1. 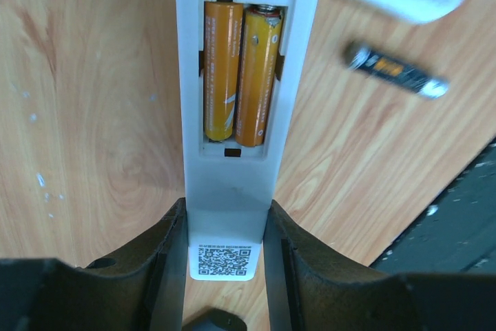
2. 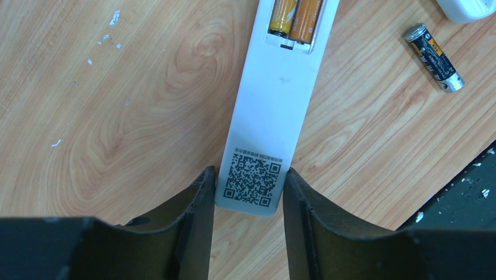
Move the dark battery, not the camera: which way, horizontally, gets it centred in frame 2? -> left
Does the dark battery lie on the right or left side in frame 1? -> right
